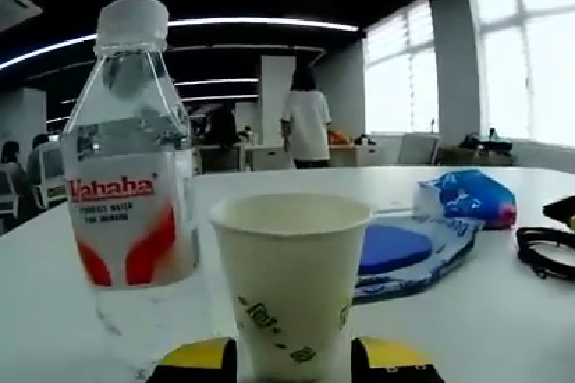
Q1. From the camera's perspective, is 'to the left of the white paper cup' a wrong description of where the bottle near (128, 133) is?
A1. no

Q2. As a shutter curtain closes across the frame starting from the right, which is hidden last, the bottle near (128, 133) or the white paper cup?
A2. the bottle

